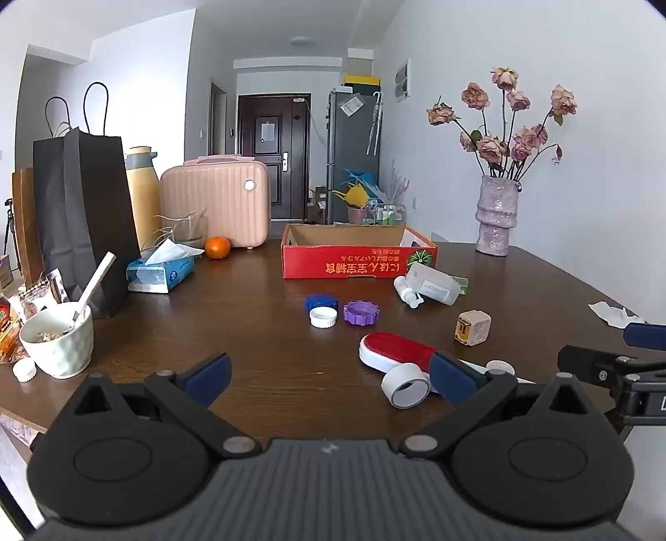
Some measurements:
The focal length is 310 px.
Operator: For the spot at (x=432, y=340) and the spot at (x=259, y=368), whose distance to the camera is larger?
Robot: The spot at (x=432, y=340).
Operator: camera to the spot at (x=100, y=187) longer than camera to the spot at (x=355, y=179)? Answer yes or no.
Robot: No.
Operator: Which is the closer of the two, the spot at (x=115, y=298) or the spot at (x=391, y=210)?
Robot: The spot at (x=115, y=298).
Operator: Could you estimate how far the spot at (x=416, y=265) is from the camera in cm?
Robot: ~55.1 centimetres.
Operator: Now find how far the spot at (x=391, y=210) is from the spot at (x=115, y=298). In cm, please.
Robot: ~207.9 centimetres.
